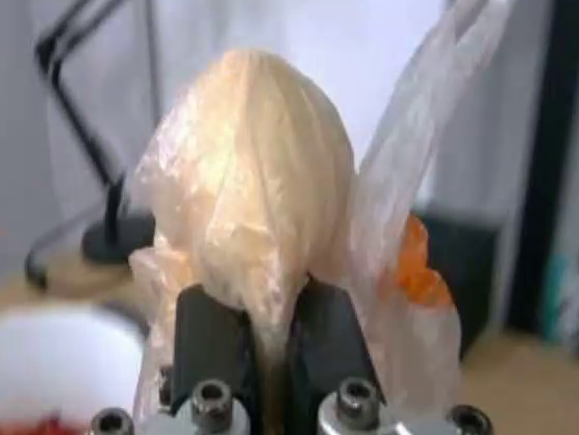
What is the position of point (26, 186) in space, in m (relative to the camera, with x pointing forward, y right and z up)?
(1.159, -0.638, 0.060)

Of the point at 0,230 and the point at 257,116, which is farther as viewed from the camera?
the point at 0,230

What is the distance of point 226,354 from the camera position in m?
0.11

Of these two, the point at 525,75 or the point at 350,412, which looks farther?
the point at 525,75

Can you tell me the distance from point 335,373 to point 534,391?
59.5cm

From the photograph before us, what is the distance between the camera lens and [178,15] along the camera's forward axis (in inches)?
35.73

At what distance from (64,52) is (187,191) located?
0.79 m

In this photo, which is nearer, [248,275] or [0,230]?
[248,275]

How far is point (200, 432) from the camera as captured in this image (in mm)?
80

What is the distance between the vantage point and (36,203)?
118.5 cm

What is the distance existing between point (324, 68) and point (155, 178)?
63.5 centimetres

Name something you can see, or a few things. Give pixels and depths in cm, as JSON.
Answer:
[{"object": "balled cloudy plastic wrap", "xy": [259, 185], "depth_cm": 12.1}]

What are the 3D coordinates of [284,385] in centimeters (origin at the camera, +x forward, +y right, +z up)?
(11.4, -0.1, -2.8)

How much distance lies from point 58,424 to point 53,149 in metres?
0.86

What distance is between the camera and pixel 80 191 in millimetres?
1154

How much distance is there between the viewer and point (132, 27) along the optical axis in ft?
3.06

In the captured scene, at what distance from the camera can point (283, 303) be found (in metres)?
0.12

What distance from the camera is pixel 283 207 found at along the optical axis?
0.12 metres
